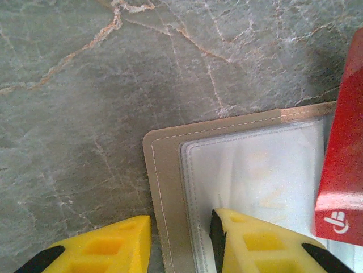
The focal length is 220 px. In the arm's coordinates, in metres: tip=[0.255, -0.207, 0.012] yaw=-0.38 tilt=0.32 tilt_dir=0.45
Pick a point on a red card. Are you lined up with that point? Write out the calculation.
Red card: at (343, 171)
Spot straight below the gripper: (180, 217)
Error right in the picture ≈ 0.064 m
Error up in the picture ≈ 0.020 m
Picture right, in the arm's axes = (cos(yaw), sin(yaw)) = (cos(-0.38), sin(-0.38)) = (0.929, -0.371)
Picture up, in the arm's axes = (-sin(yaw), cos(yaw)) = (0.371, 0.929)
Move = error right · picture right + error up · picture up = 0.064 · (0.929, -0.371) + 0.020 · (0.371, 0.929) = (0.067, -0.005) m
Goal = tip + move = (0.255, -0.207) + (0.067, -0.005) = (0.322, -0.212) m
Length of the move = √(0.067² + (-0.005)²) = 0.067 m
Lined up (within 0.02 m)? 0.067 ≥ 0.02, so no
